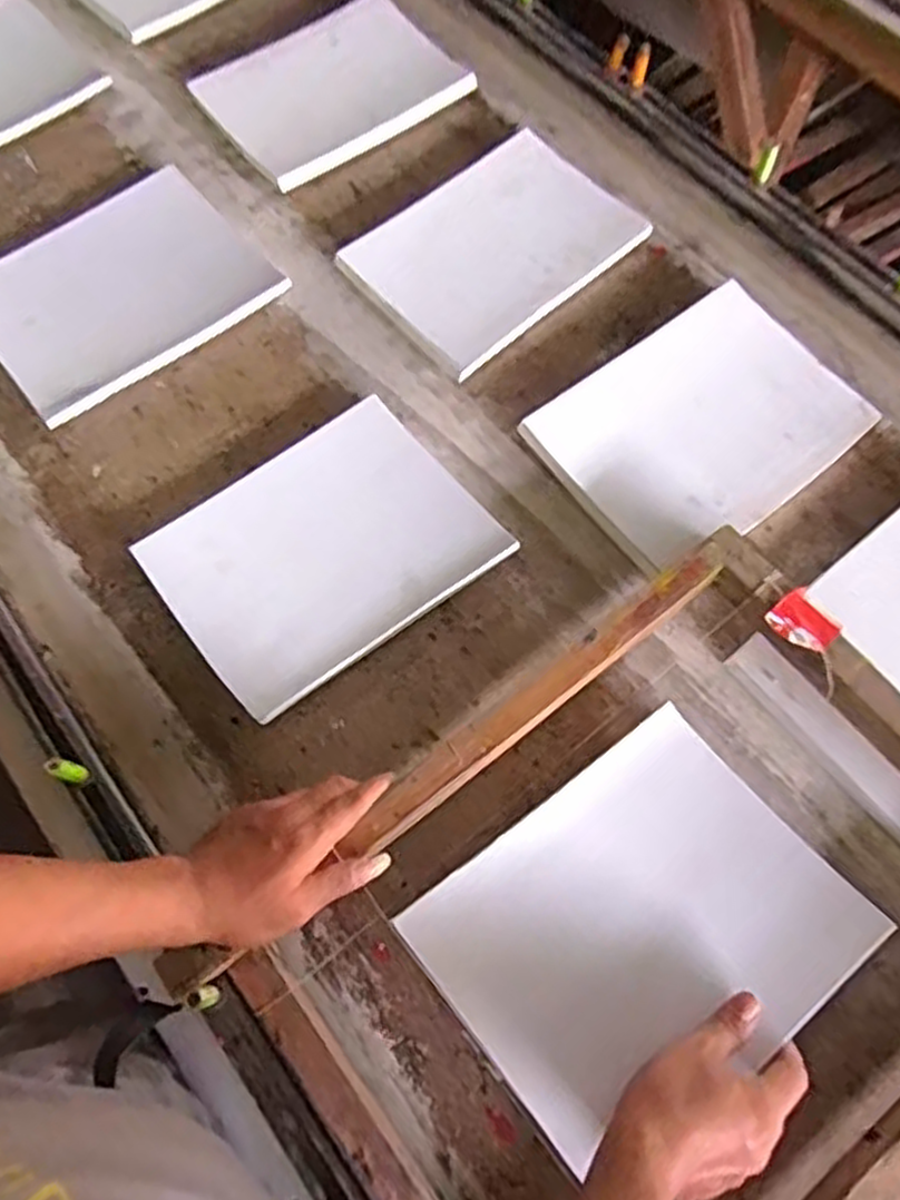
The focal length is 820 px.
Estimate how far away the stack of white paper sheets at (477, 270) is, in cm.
83.5
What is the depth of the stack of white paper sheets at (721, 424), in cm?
75.2
